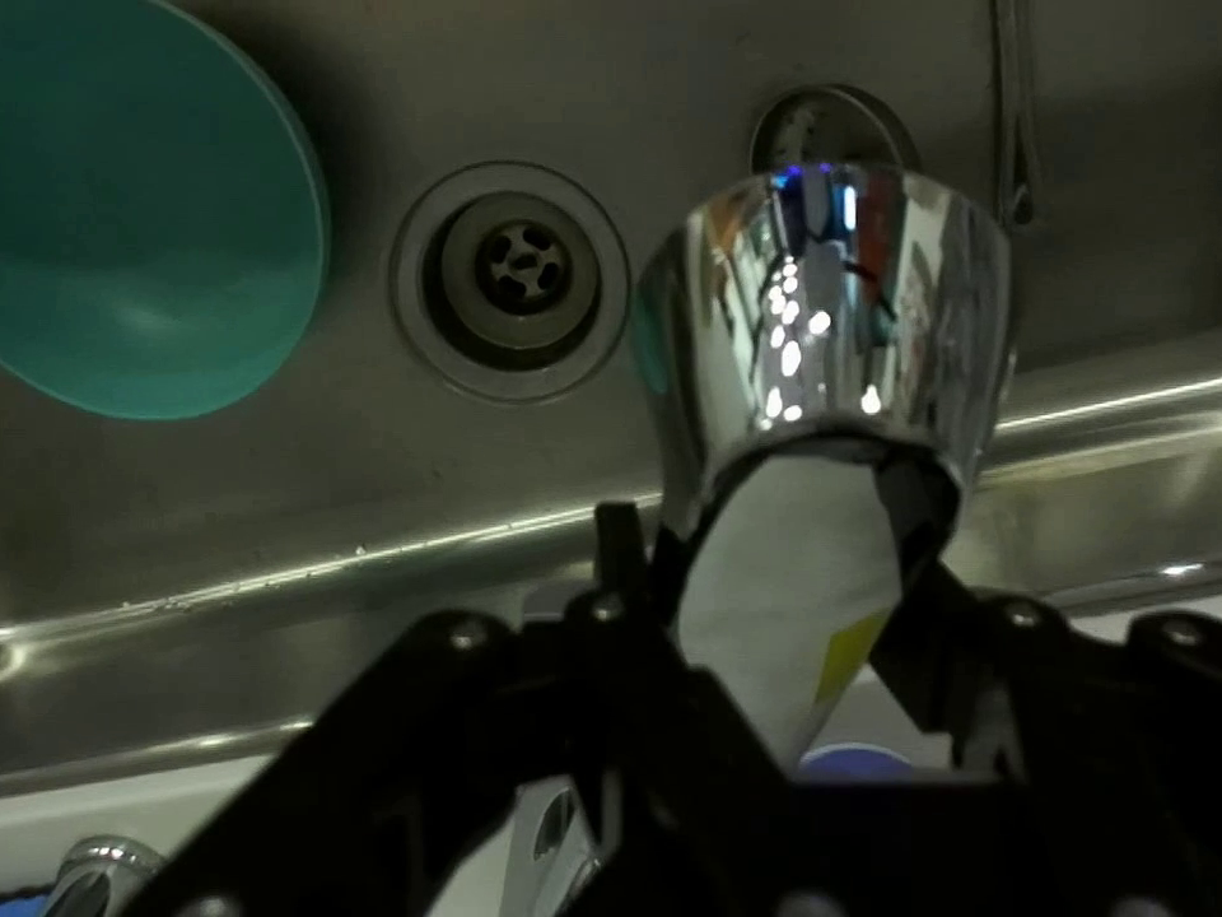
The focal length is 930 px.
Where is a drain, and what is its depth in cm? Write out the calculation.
Location: (511, 263)
Endpoints: (509, 163), (509, 400)
Size in the image = 400 − 163 = 237 px
Physical size ≈ 11.3 cm
Depth = focal length × physical size ÷ size in the image = 930 × 11.3 ÷ 237 = 44.3 cm
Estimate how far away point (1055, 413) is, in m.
0.416
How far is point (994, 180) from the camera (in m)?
0.407
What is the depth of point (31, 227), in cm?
41.6
